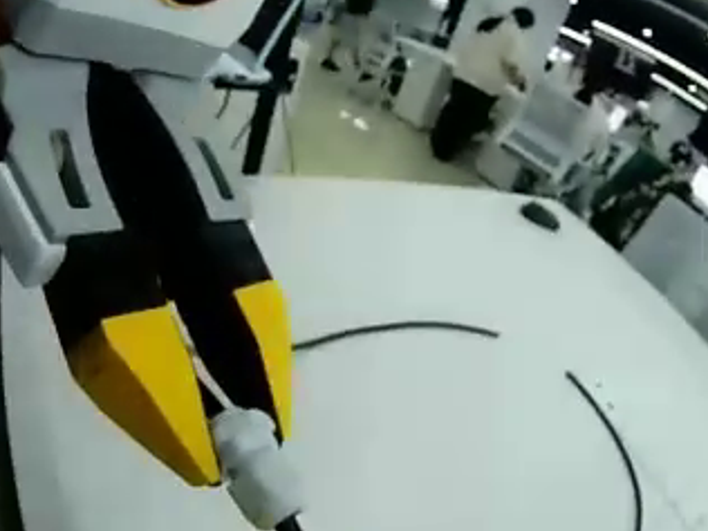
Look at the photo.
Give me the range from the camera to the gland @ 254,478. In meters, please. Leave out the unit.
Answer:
0.103
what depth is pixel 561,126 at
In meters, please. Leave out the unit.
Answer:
2.882
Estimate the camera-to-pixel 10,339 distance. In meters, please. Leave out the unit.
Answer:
0.298
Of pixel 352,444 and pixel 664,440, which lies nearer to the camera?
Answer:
pixel 352,444
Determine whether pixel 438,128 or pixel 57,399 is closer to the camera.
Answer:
pixel 57,399
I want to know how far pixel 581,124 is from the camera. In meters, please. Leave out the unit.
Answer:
2.782
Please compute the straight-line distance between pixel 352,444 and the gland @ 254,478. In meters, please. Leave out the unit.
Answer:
0.259
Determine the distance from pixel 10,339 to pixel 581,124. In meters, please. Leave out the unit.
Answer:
3.212
